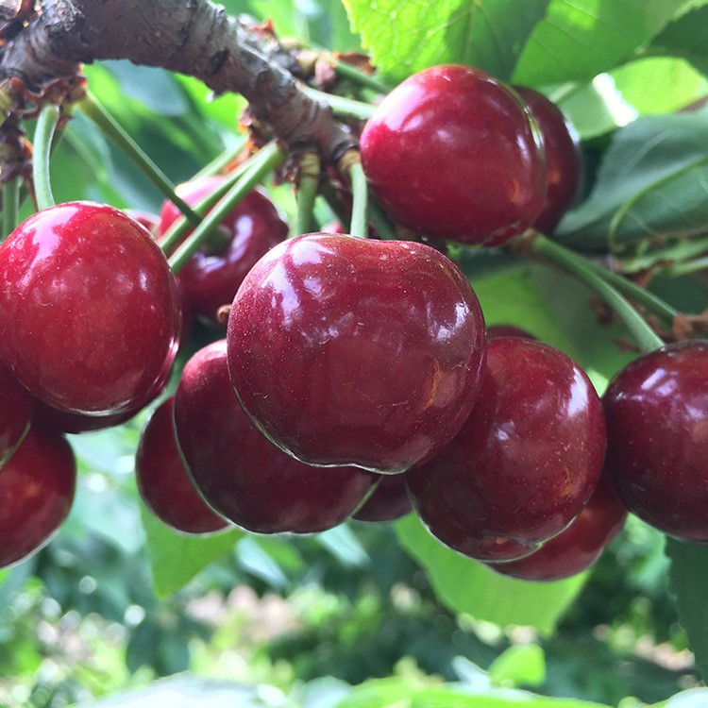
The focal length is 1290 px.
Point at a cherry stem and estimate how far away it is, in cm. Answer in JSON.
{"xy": [594, 284], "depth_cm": 15.3}
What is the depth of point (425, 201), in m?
0.140
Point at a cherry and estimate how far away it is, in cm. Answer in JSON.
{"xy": [357, 350], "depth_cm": 11.9}
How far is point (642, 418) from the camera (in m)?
0.137
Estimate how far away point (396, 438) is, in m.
0.121
